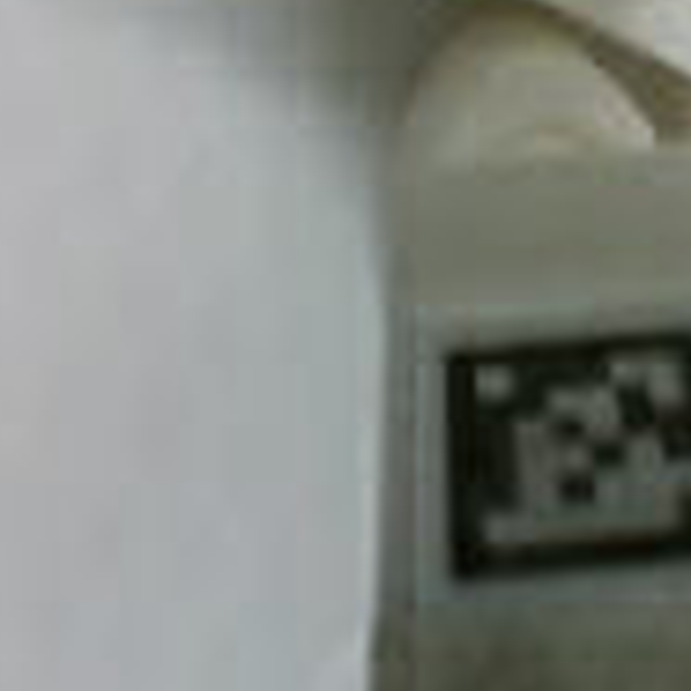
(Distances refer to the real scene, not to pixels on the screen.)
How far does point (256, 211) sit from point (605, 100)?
0.05m

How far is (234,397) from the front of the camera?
0.15m

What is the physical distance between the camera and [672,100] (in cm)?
12.8

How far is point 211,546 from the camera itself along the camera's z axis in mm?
156

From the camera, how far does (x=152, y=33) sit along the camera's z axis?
14.6cm

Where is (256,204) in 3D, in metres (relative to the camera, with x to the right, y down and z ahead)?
(-0.011, -0.010, 0.150)

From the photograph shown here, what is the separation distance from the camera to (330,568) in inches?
6.17

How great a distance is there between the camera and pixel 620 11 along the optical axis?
120 millimetres

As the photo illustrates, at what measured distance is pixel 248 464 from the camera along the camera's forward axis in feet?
0.51

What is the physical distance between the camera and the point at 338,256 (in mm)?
151

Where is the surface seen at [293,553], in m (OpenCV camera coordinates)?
(-0.007, 0.015, 0.156)

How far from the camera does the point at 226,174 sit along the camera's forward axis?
0.489ft

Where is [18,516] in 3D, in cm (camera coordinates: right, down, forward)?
(-4.0, 1.2, 15.5)
